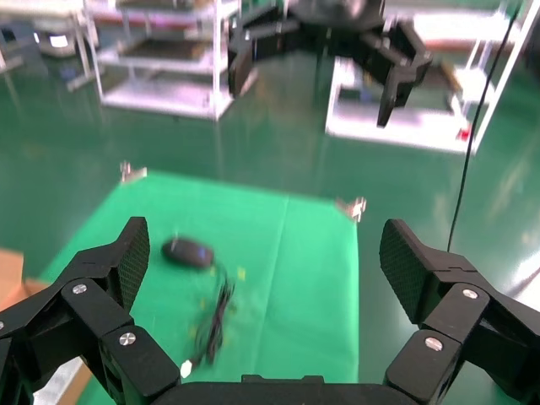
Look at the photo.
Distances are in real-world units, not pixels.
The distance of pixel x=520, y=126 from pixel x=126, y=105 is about 118 in.
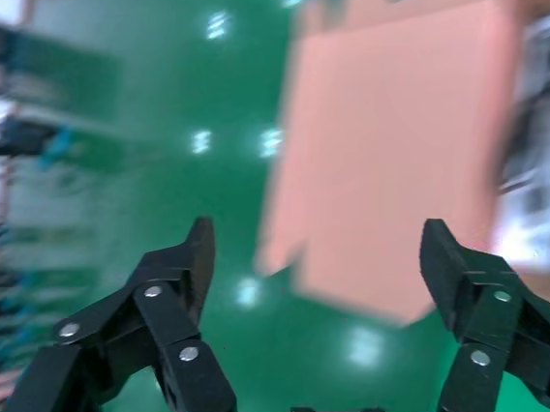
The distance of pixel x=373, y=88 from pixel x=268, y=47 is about 8 in.
